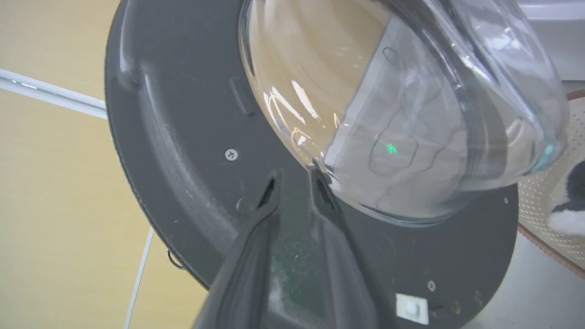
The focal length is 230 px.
If you measured straight from the surface at (522, 273) to the surface at (523, 312) with a ruler, what would you get? No need to be exact. Tell me briefly.
7 cm or so.
Is the separation between the surface at (528, 315) and the camera under 80 cm? Answer yes or no.
Yes.
Depth reading at the surface at (523, 312)? No need to be exact. Answer in a sentence.
I'd estimate 40 cm.
Distance of the surface at (522, 273) from the lens? No need to be exact. Tell me briefly.
42 cm or so.
